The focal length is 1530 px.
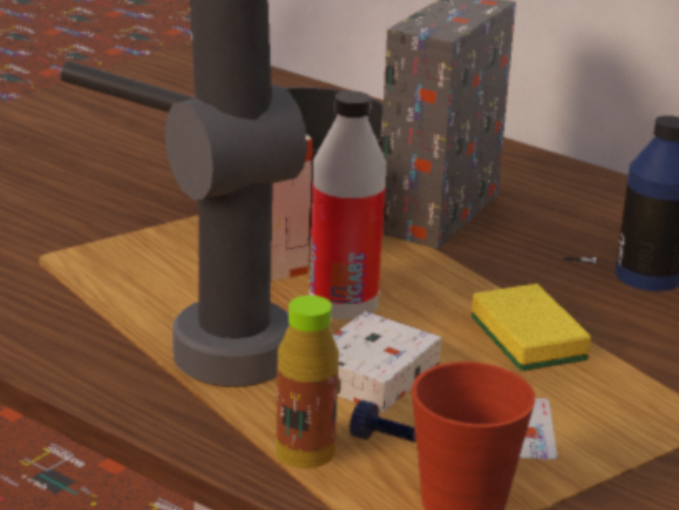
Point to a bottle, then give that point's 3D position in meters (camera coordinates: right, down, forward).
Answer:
(307, 386), at (-0.022, 0.094, 1.090)

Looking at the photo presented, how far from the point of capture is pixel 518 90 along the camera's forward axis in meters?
1.722

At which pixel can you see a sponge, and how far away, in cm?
[530, 328], 127.6 cm

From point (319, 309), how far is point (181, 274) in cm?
33.7

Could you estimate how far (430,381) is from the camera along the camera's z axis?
1.076 meters

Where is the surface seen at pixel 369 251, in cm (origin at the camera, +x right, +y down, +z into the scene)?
(2.6, -0.3, 130.6)

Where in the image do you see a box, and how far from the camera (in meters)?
(445,115), 1.400 meters

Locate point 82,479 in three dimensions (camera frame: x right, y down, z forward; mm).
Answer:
(-434, 378, 2591)

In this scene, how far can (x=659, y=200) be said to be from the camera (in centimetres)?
136.4

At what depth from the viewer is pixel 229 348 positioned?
1206 mm

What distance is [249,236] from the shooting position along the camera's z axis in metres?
1.183

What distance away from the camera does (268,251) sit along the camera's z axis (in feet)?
3.955

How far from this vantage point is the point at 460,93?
1414 mm

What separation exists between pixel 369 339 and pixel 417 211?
24.5cm

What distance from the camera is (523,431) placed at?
3.398 feet

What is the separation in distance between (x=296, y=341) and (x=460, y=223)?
0.451 metres
